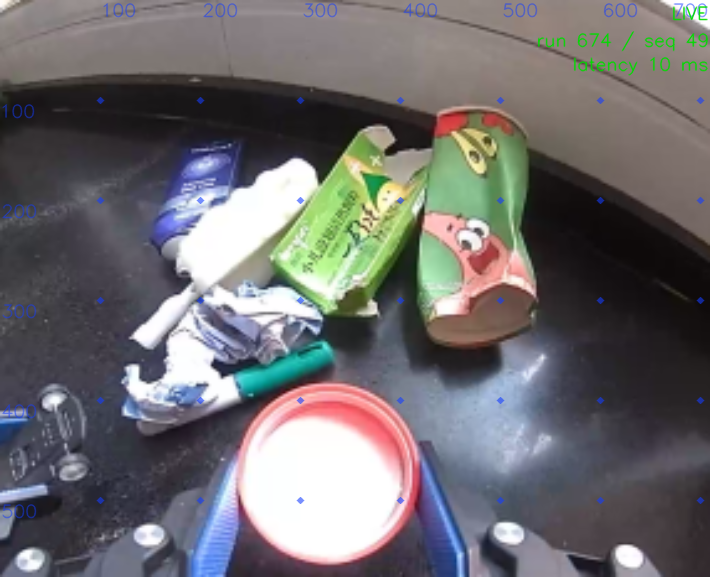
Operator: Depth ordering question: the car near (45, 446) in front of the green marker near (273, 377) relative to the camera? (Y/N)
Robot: Y
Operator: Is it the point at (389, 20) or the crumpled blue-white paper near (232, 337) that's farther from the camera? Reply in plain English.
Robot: Between the point at (389, 20) and the crumpled blue-white paper near (232, 337), the one lying at greater depth is the point at (389, 20).
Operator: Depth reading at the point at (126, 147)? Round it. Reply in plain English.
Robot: From the lens, the point at (126, 147) is about 13 inches away.
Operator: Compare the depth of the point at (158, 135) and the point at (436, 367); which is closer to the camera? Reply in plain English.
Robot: Of the point at (158, 135) and the point at (436, 367), the shallower in depth is the point at (436, 367).
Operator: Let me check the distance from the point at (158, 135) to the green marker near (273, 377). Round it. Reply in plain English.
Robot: In the real scene, the point at (158, 135) and the green marker near (273, 377) are separated by 11 inches, point to point.
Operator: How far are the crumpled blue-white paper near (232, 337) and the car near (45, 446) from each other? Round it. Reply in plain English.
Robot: In the real scene, the crumpled blue-white paper near (232, 337) and the car near (45, 446) are separated by 4 inches, point to point.
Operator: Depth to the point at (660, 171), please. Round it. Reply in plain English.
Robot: In camera coordinates, the point at (660, 171) has a depth of 8 inches.
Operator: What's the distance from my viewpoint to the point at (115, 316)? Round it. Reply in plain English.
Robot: The z-distance from the camera to the point at (115, 316) is 8 inches.
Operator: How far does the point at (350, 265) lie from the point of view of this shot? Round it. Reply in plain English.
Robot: The estimated depth of the point at (350, 265) from the camera is 8 inches.
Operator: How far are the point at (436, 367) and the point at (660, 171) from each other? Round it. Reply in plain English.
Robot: The real-world distance between the point at (436, 367) and the point at (660, 171) is approximately 8 inches.
